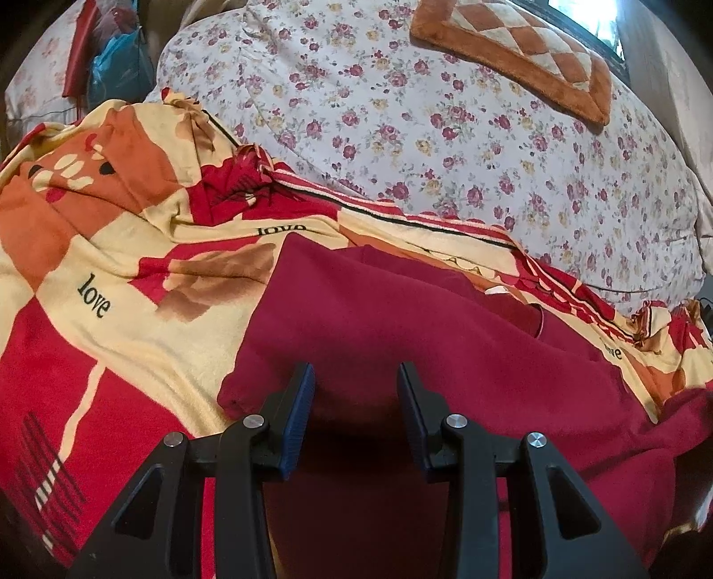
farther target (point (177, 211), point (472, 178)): point (472, 178)
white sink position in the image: not in this picture
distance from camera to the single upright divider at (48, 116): no single upright divider in view
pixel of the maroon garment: (401, 321)
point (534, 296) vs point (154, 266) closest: point (154, 266)
